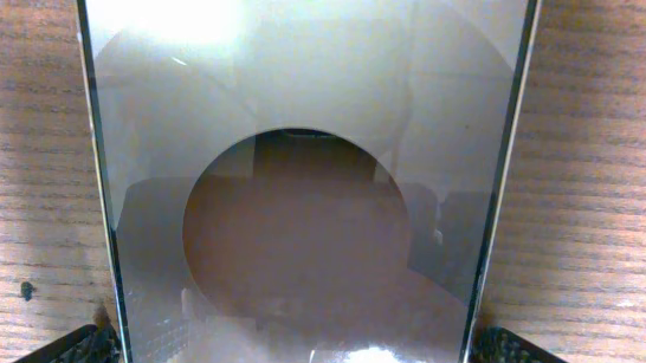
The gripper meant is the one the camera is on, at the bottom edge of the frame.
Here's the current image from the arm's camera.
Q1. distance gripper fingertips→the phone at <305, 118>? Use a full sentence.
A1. Distance from the claw tips to the phone at <305, 118> is estimated at 5.6 cm.

